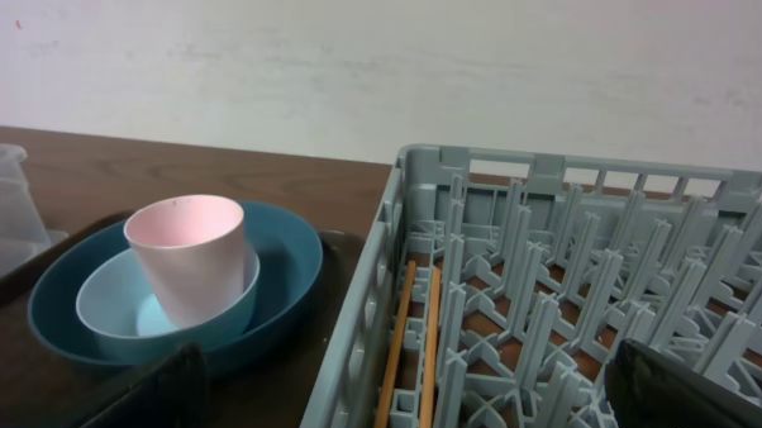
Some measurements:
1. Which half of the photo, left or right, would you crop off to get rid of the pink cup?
left
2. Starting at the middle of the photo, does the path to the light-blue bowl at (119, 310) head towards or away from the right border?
away from
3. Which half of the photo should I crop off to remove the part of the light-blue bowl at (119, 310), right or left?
left
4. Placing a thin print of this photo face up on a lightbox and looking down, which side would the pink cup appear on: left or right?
left
